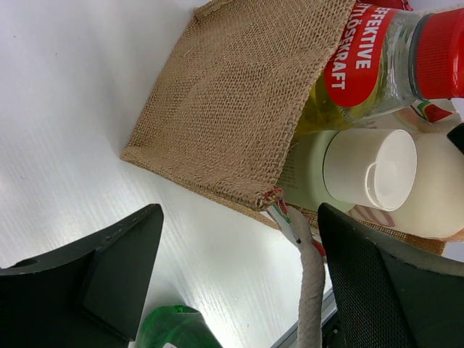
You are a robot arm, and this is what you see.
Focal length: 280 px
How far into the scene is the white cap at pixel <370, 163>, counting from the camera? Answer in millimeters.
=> 150
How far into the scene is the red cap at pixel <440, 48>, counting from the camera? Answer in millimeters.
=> 96
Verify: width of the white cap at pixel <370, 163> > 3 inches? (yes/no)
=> No.
